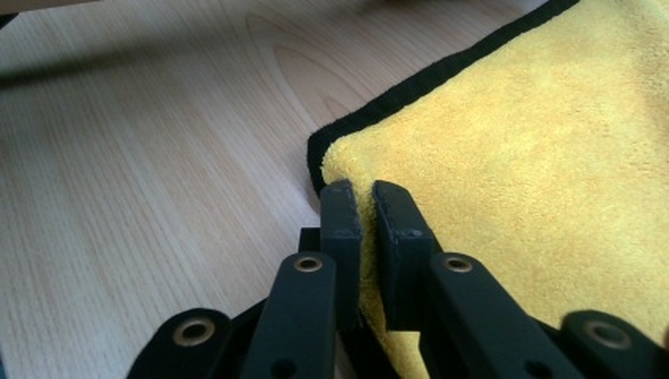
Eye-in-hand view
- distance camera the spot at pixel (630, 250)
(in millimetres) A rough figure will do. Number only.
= 105
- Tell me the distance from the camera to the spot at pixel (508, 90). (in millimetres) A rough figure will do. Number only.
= 165
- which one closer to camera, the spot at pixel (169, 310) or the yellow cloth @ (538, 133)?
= spot at pixel (169, 310)
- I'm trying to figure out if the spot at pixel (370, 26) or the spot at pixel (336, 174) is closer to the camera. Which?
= spot at pixel (336, 174)
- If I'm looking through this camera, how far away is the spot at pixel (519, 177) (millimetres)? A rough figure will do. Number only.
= 126
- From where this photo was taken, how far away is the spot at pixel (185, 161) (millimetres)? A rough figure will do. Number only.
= 150
